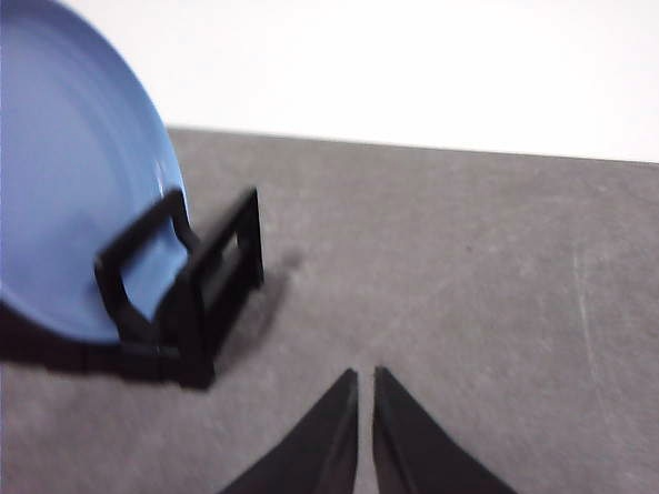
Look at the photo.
- the blue plate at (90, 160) offset left or right of the gripper: Left by 0.179 metres
- end effector to the blue plate axial: 0.228 metres
- vertical error from the gripper's centerline to the blue plate, wrist view: Up by 0.017 metres
